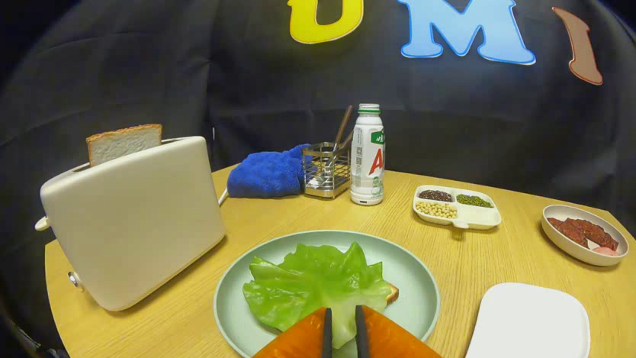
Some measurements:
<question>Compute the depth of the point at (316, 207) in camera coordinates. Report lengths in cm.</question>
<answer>45.6</answer>
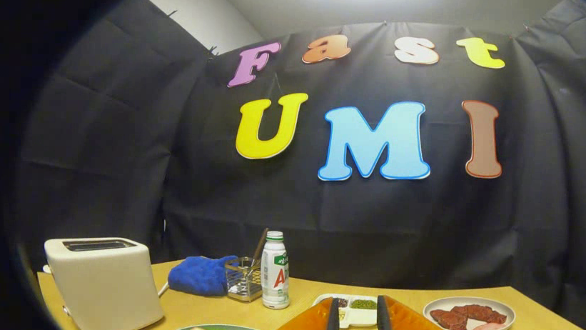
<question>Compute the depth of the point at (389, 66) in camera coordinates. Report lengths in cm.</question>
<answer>75.5</answer>
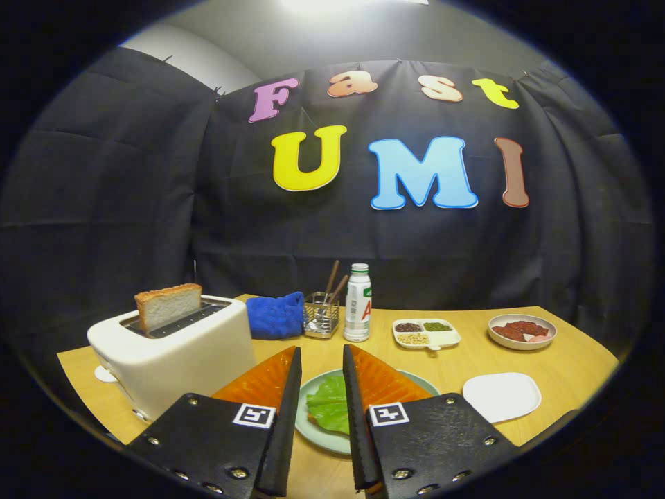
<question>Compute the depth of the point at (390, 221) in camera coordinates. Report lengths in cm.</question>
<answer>70.1</answer>
